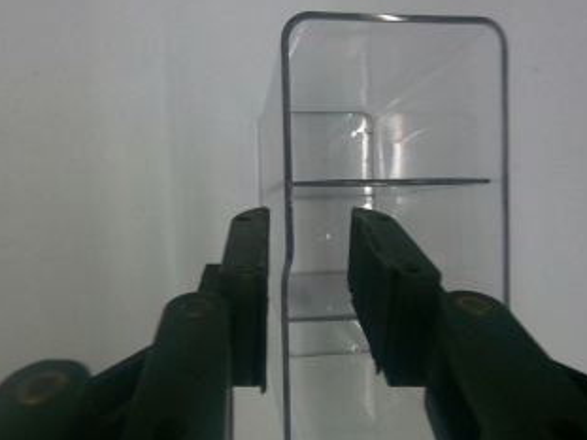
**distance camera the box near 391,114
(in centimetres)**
Roughly 21.2 cm.

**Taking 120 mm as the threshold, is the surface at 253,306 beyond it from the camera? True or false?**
False.

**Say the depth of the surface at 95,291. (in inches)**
Roughly 7.6 in.

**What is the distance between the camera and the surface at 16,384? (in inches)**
Roughly 2.2 in.

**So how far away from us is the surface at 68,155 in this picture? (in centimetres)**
Roughly 19.0 cm.

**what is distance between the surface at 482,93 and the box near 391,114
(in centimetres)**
Roughly 5.1 cm.

